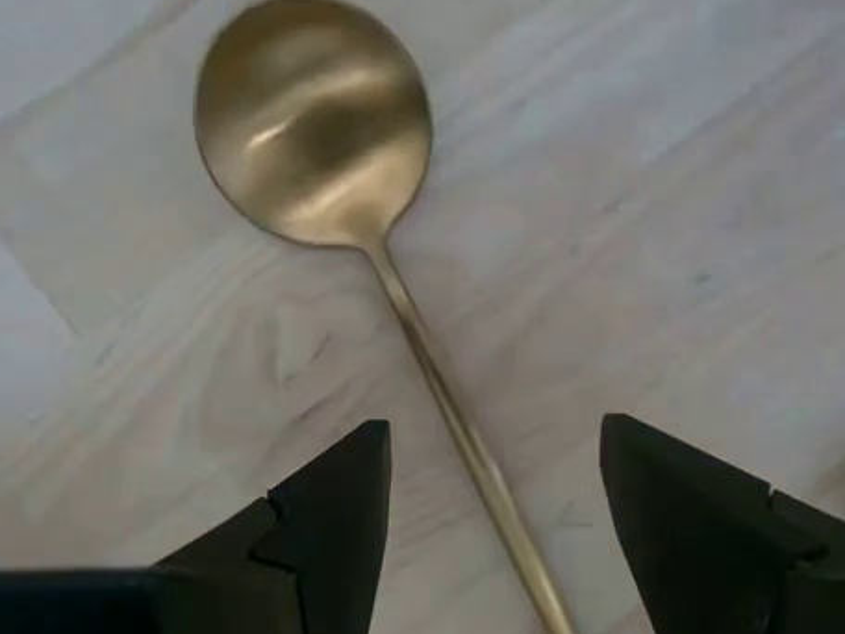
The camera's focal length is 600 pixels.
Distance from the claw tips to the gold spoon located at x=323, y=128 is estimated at 3.0 inches.
